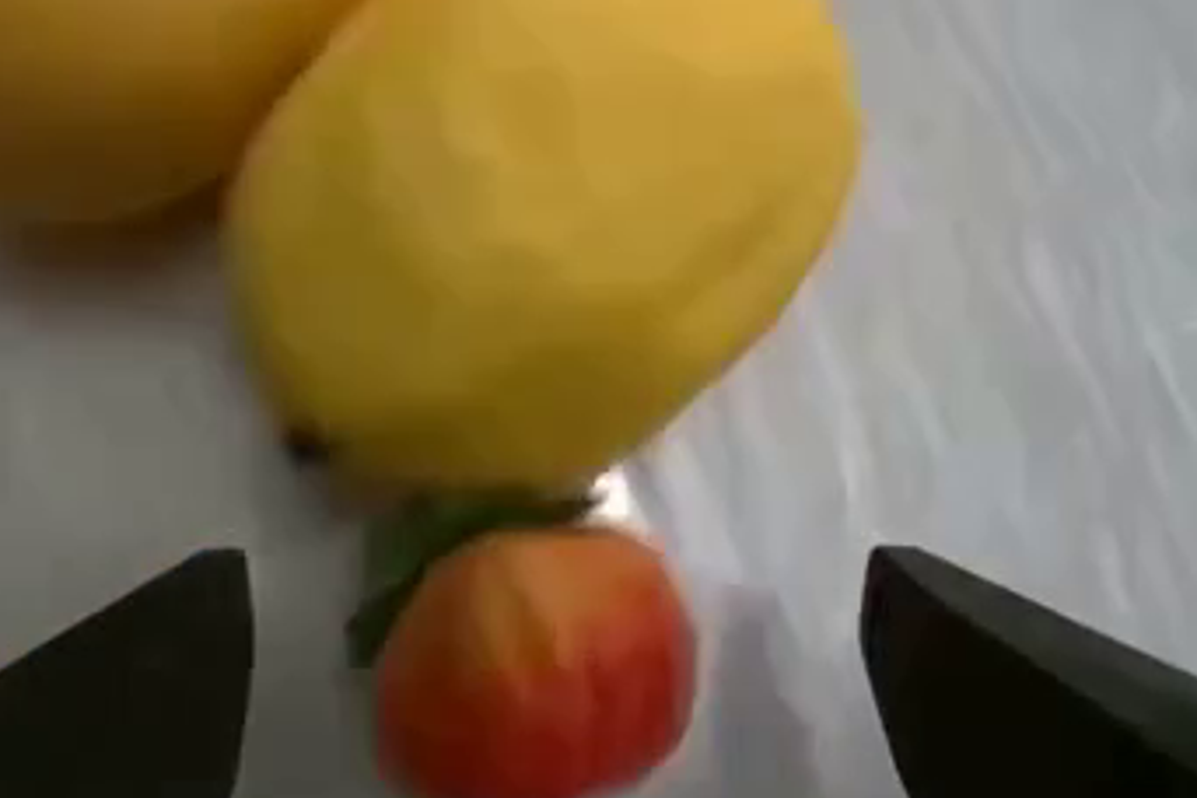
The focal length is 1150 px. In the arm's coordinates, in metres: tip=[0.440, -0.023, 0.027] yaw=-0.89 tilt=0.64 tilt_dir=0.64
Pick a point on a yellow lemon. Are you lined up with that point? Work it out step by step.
Yellow lemon: pixel (537, 194)
Going straight down, the gripper lands at: (561, 605)
Offset right in the image: about -0.005 m
Offset up in the image: about 0.029 m
Image right, in the arm's axes = (cos(yaw), sin(yaw)) = (cos(-0.89), sin(-0.89)) = (0.629, -0.777)
Image up, in the arm's axes = (-sin(yaw), cos(yaw)) = (0.777, 0.629)
Move = offset right * image right + offset up * image up = -0.005 * (0.629, -0.777) + 0.029 * (0.777, 0.629) = (0.019, 0.022) m
New position = tip + move = (0.440, -0.023) + (0.019, 0.022) = (0.459, -0.001) m
Length of the move = sqrt(0.019^2 + 0.022^2) = 0.029 m
Lined up (within 0.02 m)? 0.029 >= 0.02, so no
